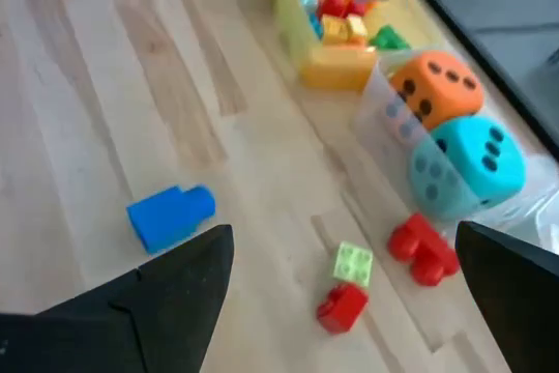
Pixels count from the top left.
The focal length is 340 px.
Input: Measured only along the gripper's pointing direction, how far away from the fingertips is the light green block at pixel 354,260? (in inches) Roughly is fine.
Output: ~6 inches
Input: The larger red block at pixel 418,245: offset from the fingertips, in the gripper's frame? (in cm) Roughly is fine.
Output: Right 8 centimetres / down 11 centimetres / forward 18 centimetres
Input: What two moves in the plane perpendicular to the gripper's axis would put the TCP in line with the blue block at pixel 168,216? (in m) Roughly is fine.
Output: Left 0.12 metres / down 0.05 metres
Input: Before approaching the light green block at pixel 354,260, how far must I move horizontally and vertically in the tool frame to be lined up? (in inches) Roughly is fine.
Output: Right 1 inch and down 4 inches
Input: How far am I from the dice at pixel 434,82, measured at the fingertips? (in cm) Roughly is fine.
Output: ~28 centimetres
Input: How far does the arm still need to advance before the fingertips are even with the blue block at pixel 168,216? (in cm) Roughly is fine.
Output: ~12 centimetres
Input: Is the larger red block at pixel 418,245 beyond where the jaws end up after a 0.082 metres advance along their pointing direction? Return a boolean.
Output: True
